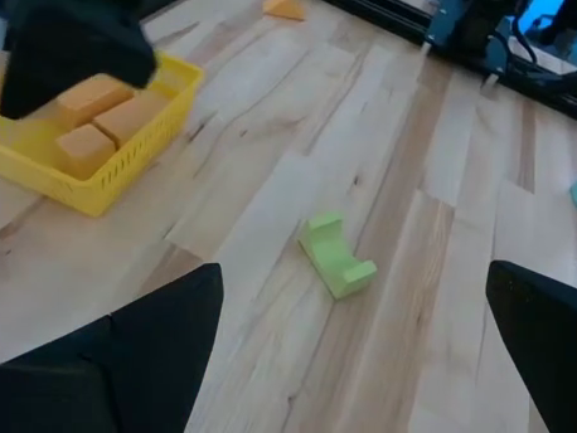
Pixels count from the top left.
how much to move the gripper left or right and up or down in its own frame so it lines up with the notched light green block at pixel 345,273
right: 10 mm, then down: 90 mm

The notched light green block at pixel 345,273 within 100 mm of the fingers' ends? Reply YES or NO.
NO

